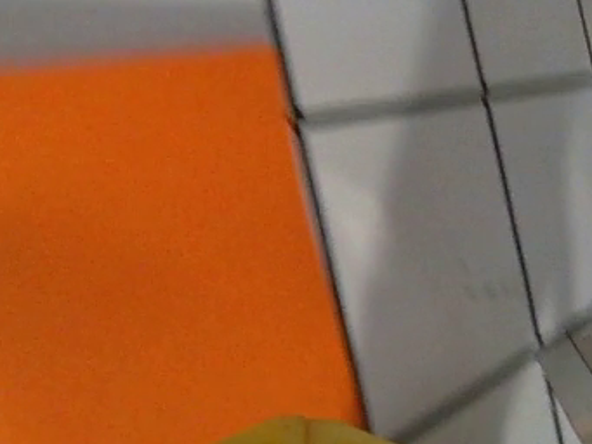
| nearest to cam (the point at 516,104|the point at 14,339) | the point at 14,339 |
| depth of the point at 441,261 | 23 centimeters |
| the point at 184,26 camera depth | 17 centimeters |
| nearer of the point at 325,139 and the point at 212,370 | the point at 212,370 |
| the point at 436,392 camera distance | 22 centimeters |
